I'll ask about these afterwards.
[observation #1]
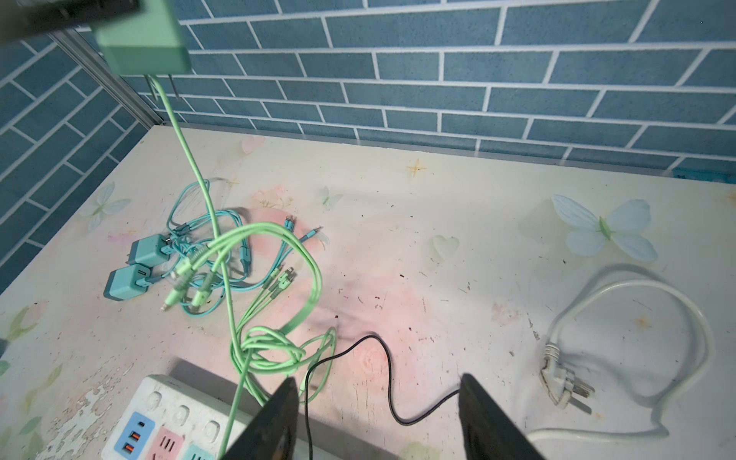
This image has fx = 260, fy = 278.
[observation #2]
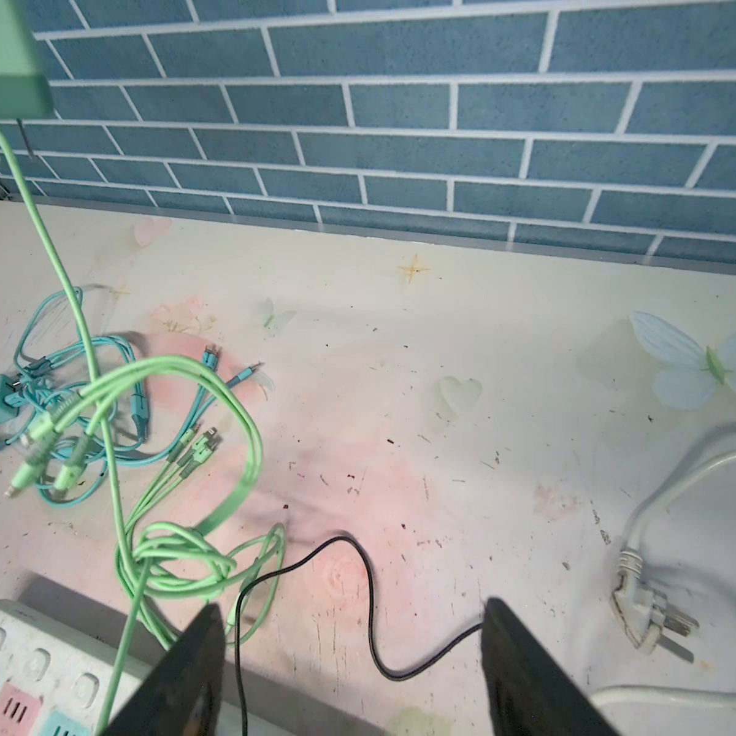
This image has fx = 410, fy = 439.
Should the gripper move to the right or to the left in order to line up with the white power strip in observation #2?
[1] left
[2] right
[1]
